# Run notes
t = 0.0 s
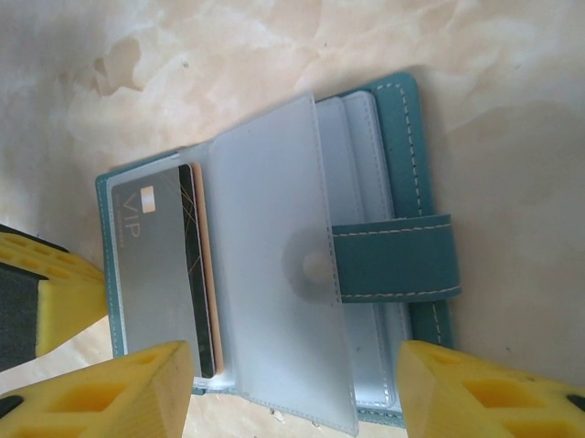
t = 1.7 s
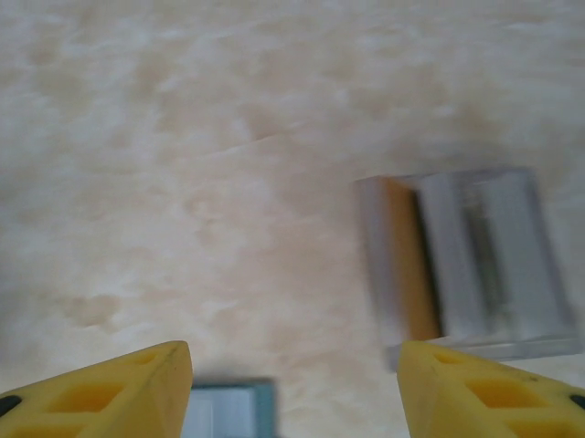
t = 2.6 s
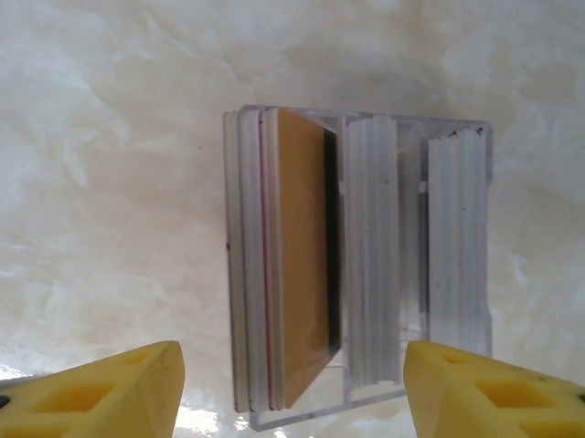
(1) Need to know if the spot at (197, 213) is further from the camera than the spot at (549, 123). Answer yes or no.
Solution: no
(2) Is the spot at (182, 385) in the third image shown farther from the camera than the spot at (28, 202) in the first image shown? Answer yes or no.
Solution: no
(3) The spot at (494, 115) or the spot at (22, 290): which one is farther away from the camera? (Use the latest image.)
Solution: the spot at (494, 115)
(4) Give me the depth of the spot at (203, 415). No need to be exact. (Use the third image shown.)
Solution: approx. 17 cm
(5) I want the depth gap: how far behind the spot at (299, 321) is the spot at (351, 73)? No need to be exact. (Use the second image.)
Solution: approx. 4 cm
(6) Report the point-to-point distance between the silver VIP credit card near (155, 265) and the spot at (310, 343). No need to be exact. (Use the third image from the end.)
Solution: approx. 8 cm
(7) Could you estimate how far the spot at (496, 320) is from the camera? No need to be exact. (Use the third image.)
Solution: approx. 20 cm
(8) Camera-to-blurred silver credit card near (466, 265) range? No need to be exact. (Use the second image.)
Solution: approx. 18 cm
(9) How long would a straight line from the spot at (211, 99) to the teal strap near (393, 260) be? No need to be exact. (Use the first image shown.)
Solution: approx. 10 cm
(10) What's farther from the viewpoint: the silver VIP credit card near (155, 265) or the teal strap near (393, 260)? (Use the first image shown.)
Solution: the silver VIP credit card
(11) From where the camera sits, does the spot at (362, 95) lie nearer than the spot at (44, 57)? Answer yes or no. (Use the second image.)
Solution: yes
